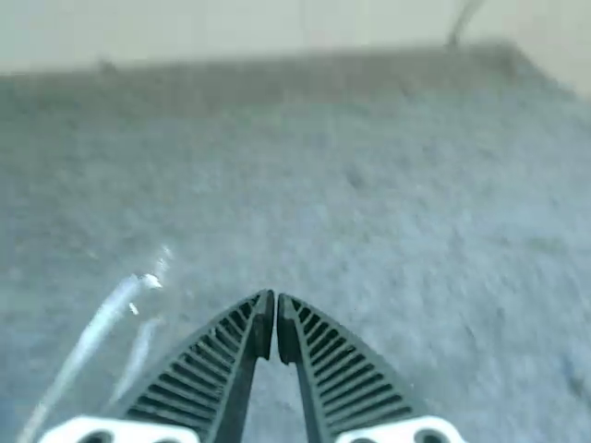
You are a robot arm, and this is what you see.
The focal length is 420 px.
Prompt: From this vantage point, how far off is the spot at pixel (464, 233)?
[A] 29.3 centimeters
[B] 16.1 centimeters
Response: [A] 29.3 centimeters

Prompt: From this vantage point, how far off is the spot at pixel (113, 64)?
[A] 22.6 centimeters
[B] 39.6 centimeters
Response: [B] 39.6 centimeters

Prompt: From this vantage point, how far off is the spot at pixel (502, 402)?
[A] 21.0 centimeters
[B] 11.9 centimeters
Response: [A] 21.0 centimeters

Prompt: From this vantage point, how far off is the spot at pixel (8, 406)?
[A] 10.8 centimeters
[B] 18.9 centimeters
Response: [B] 18.9 centimeters

